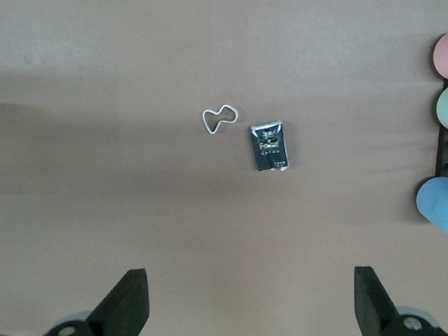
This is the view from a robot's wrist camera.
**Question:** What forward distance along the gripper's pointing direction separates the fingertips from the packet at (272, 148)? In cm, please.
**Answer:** About 40.3 cm.

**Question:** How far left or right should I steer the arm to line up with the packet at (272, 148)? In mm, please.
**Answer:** 12 mm right.

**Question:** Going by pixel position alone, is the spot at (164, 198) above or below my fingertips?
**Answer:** Above.

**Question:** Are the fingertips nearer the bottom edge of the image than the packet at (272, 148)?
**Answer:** Yes.

